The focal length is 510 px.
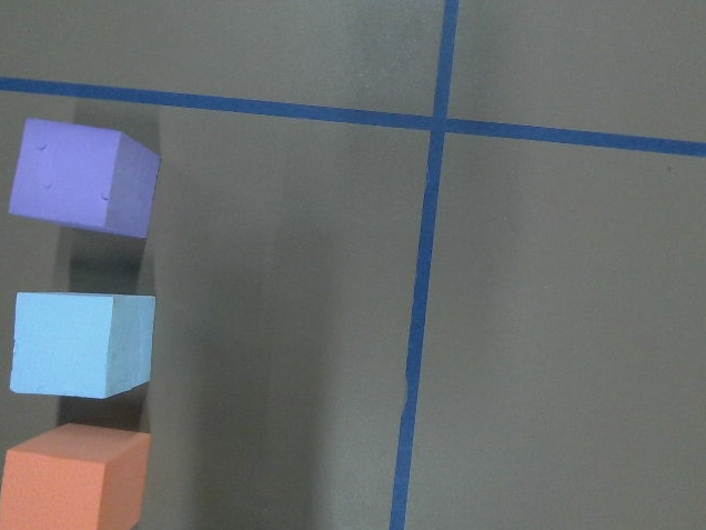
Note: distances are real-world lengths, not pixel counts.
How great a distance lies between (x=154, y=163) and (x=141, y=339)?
0.406 feet

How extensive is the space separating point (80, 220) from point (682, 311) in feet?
1.322

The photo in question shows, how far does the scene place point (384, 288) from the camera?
0.364 m

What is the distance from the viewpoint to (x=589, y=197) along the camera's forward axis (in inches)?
14.31

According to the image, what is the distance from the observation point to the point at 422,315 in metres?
0.362

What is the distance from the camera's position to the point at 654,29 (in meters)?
0.369

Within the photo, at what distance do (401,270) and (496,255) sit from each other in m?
0.068

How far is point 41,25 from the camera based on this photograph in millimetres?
381

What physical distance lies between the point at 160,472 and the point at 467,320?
0.793ft

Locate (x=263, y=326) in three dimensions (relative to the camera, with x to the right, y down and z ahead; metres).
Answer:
(-0.064, 0.043, 0.364)

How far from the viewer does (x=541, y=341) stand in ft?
1.178

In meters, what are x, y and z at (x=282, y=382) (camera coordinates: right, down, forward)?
(-0.050, 0.083, 0.362)

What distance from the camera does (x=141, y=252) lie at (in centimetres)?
37.0

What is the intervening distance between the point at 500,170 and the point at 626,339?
5.80 inches

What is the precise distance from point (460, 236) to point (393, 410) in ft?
0.432

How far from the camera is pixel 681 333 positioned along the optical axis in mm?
357

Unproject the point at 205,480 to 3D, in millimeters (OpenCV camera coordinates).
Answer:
(-103, 151, 360)

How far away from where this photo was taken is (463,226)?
36.5 cm
